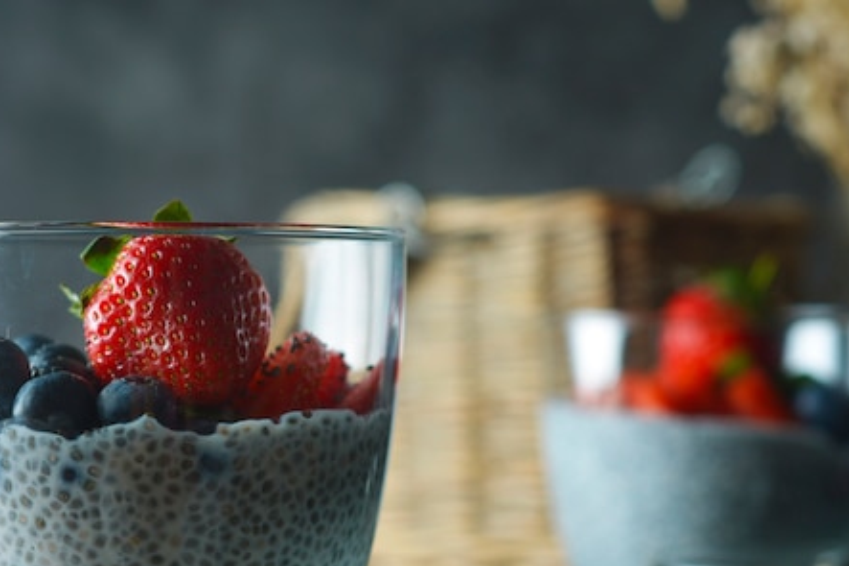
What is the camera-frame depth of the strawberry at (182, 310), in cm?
44.7
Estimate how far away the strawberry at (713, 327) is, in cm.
68.3
